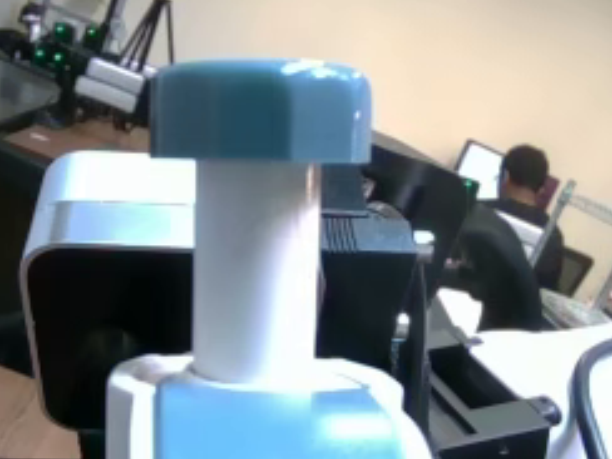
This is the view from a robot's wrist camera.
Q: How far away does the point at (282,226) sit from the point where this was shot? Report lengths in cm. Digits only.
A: 7.5
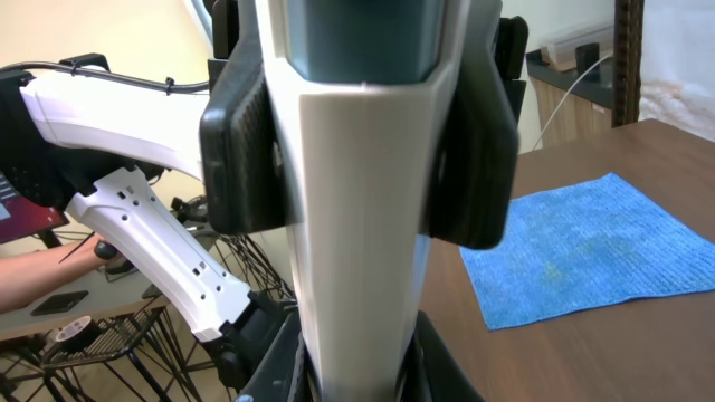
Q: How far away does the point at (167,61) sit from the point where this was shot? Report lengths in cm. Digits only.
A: 158.0
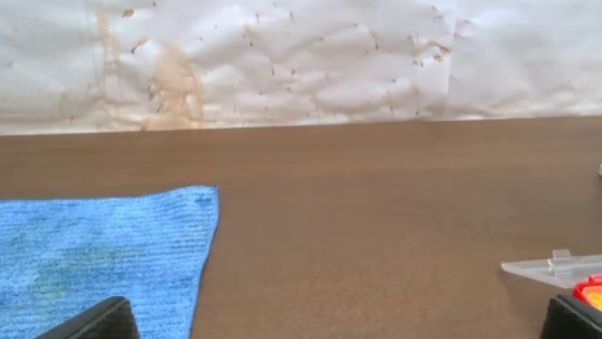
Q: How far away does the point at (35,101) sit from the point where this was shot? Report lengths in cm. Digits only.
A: 59.0
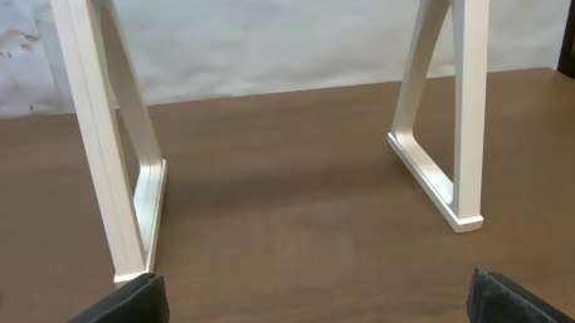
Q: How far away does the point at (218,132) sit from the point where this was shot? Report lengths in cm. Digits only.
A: 55.0
